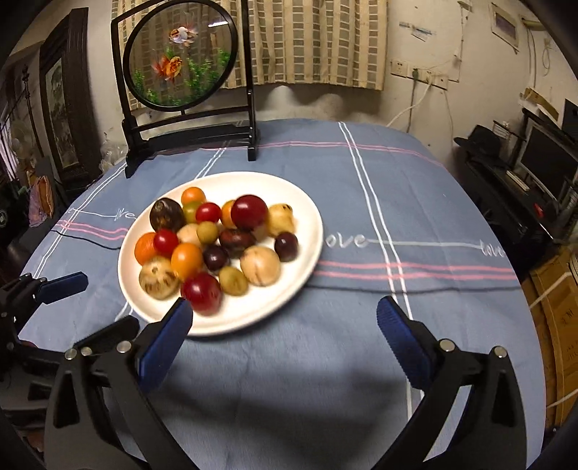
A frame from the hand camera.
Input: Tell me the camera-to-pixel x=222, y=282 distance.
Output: around 20.1cm
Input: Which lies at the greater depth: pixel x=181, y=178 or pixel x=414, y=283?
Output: pixel x=181, y=178
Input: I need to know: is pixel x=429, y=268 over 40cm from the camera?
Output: no
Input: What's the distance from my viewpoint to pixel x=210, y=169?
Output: around 43.2cm
